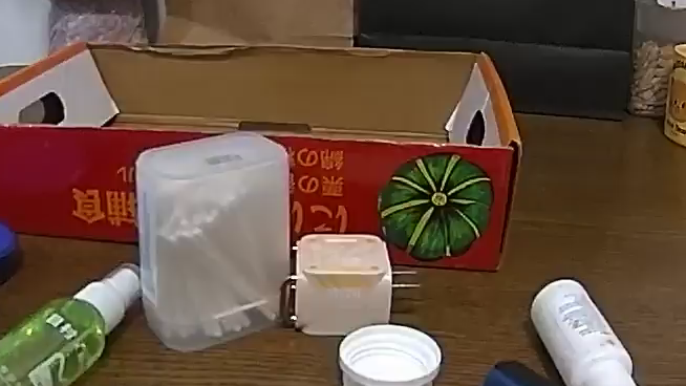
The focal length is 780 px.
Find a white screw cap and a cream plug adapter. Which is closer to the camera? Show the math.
White screw cap: pixel (390, 367), depth ≈ 29.5 cm
Cream plug adapter: pixel (340, 297), depth ≈ 33.8 cm
Depths: 29.5 < 33.8
Answer: white screw cap
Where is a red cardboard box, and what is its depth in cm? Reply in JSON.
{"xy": [61, 175], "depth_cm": 42.8}
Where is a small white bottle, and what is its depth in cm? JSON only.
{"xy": [584, 336], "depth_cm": 28.7}
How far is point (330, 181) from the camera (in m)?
0.39
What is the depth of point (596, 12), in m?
0.62
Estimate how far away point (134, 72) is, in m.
0.64
